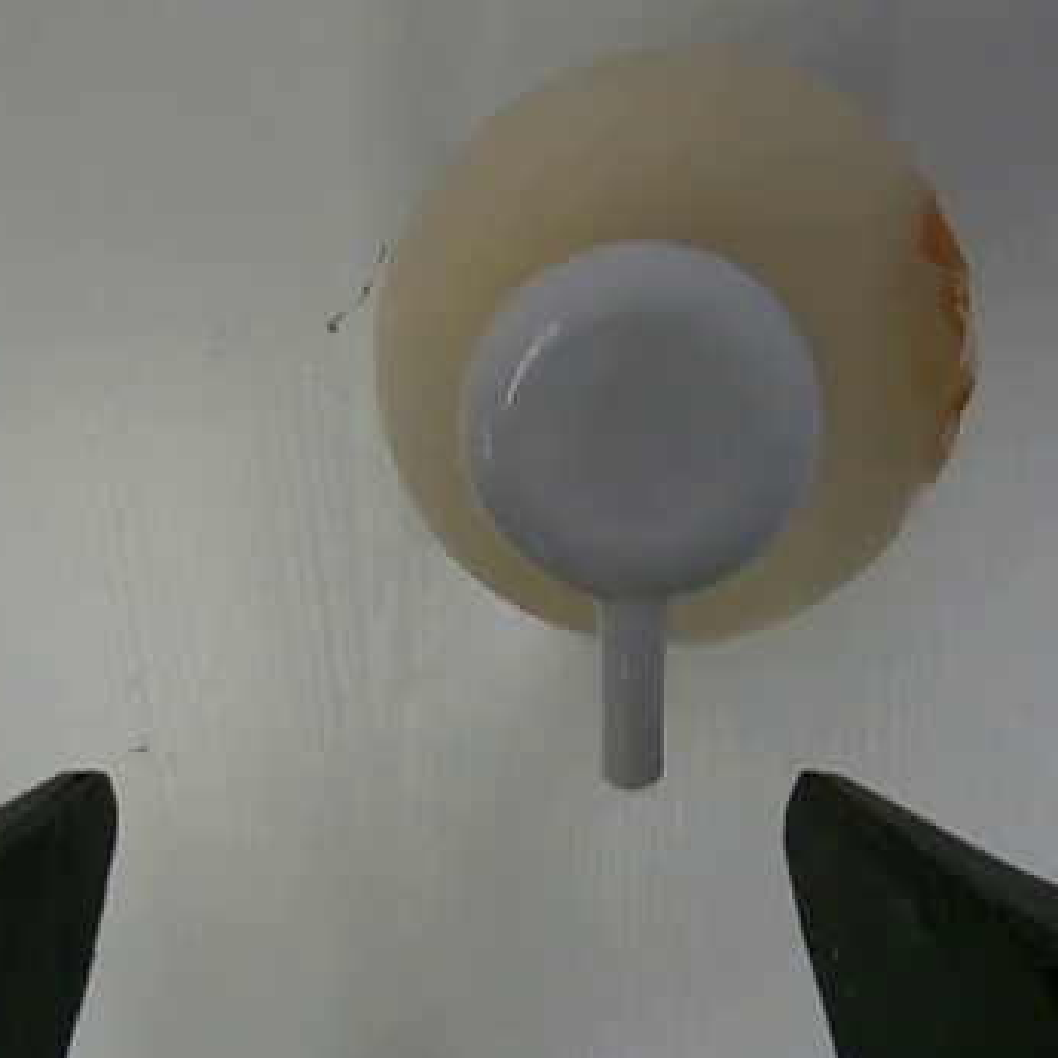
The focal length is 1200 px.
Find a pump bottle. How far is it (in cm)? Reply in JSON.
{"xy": [646, 447], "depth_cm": 10.2}
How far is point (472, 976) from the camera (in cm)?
31.5
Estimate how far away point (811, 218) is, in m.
0.131
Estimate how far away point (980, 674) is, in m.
0.266
